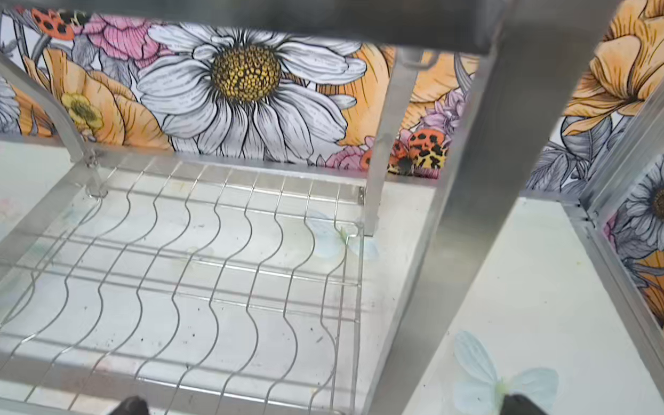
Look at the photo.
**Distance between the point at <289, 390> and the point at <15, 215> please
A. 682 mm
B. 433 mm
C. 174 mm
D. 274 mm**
B

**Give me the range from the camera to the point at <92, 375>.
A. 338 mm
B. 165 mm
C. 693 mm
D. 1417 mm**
A

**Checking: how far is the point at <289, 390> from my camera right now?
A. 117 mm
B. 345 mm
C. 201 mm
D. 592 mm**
B

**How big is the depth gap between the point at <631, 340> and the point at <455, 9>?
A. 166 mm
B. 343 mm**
B

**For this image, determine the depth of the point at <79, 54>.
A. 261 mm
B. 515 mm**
B

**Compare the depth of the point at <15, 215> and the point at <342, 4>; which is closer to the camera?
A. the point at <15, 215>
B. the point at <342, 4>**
B

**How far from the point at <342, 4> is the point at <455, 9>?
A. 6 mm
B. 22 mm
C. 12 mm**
B

